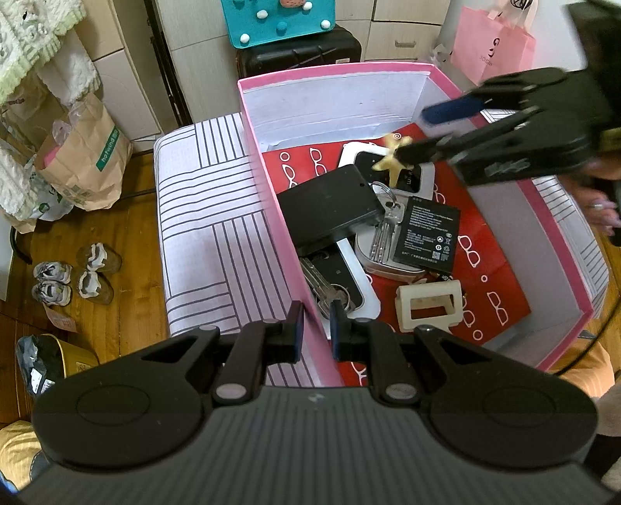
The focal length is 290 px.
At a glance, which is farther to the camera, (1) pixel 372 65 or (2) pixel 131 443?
(1) pixel 372 65

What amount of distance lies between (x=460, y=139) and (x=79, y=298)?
1313 mm

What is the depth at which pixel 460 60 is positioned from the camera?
2.645ft

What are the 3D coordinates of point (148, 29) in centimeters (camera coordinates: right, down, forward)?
(-66.6, -84.5, 78.2)

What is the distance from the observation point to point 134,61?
771mm

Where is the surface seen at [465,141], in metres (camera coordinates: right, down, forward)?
(0.092, -0.060, 0.152)

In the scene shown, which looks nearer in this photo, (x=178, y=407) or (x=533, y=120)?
(x=178, y=407)

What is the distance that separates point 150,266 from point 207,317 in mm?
894

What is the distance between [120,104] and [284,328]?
1259 millimetres

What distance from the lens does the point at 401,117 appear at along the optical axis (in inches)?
12.46

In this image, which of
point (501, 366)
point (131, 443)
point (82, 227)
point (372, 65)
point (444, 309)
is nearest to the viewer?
point (131, 443)

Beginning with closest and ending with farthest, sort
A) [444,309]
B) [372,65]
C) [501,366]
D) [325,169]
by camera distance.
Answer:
1. [501,366]
2. [444,309]
3. [372,65]
4. [325,169]

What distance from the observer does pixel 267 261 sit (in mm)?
260

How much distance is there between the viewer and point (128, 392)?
51 mm

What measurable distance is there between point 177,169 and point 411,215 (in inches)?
10.19

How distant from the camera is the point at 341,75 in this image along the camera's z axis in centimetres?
24.3

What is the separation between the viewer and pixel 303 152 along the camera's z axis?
0.968 feet

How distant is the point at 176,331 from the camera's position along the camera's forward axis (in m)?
0.23

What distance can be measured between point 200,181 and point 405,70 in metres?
0.25

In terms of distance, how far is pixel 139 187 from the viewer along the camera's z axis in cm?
110.7

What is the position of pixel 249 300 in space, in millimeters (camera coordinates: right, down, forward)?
(-56, 53, 244)

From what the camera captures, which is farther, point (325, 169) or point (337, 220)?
point (325, 169)

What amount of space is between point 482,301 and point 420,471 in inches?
9.46
